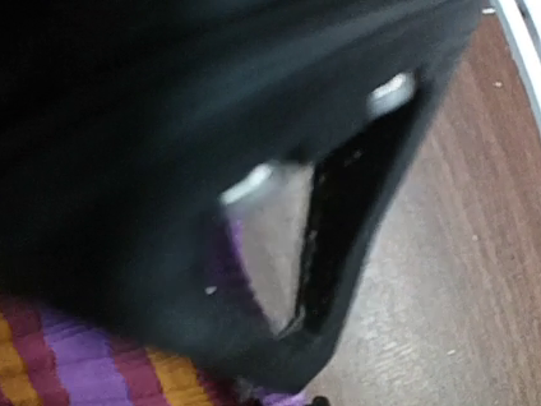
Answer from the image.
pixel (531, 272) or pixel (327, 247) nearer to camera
pixel (327, 247)
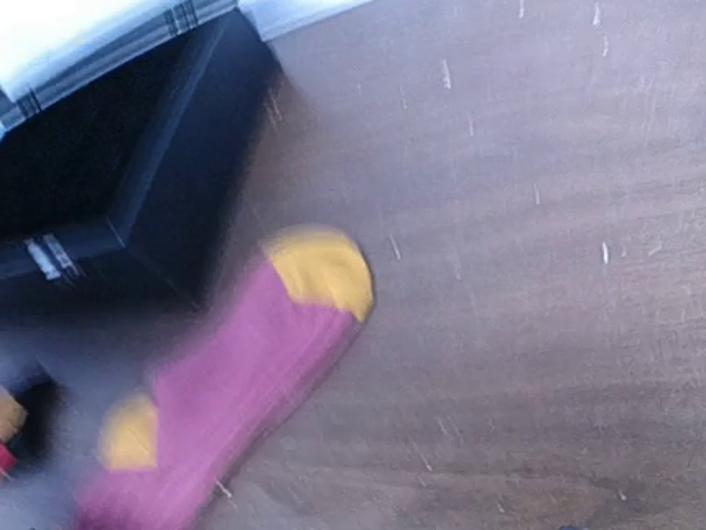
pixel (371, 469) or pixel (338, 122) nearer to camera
pixel (371, 469)
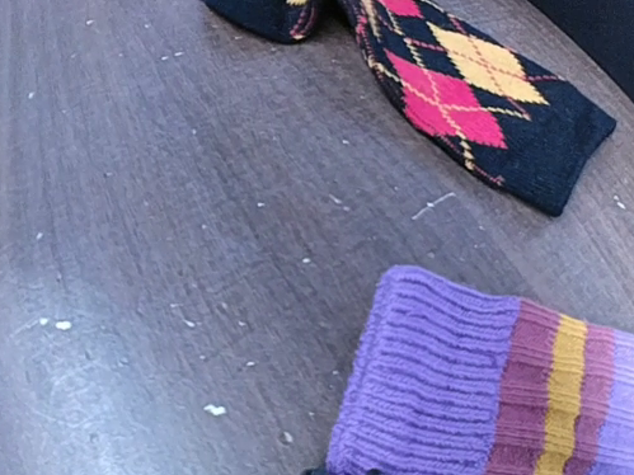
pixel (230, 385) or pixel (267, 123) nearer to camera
pixel (230, 385)
